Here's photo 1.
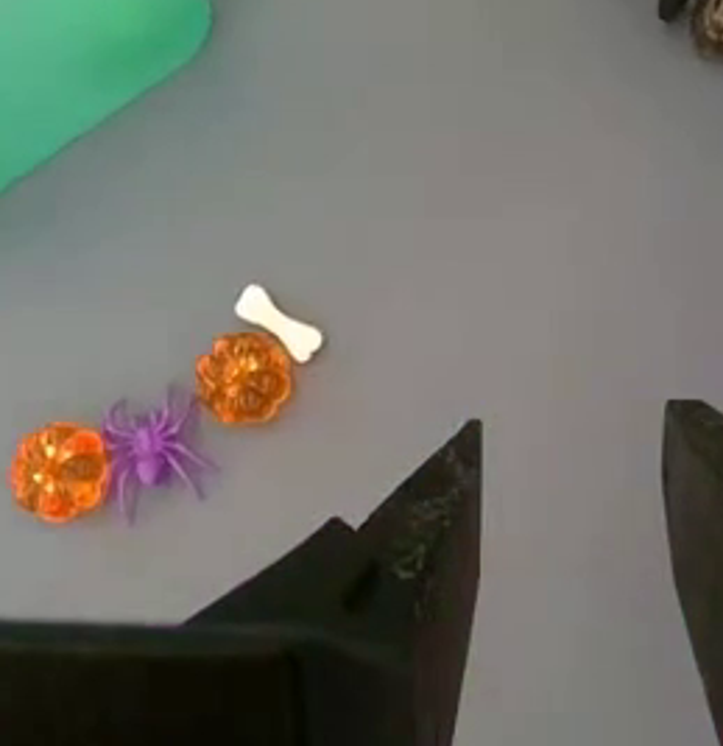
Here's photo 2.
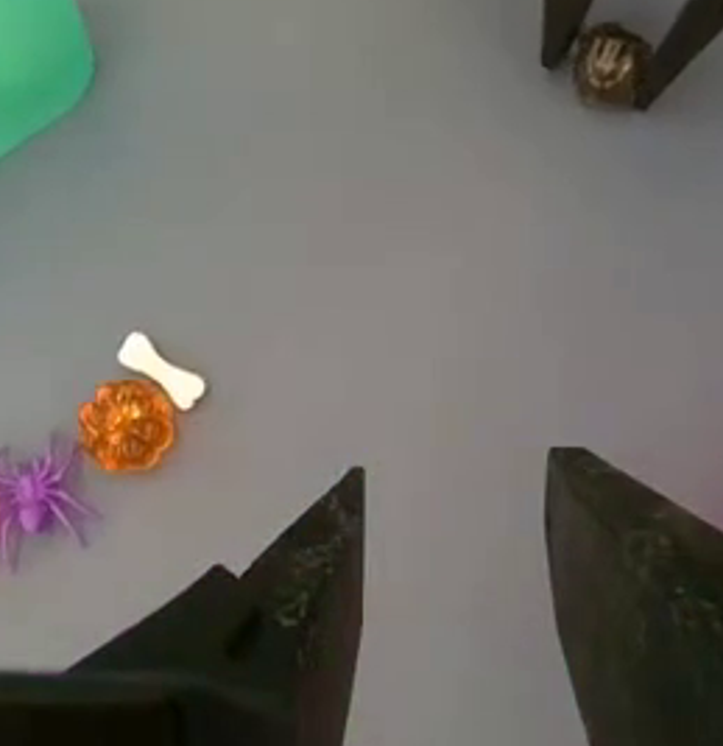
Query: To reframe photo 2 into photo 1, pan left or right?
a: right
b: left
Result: b
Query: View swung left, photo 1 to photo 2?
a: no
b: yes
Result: a
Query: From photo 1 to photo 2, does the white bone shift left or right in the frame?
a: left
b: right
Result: a
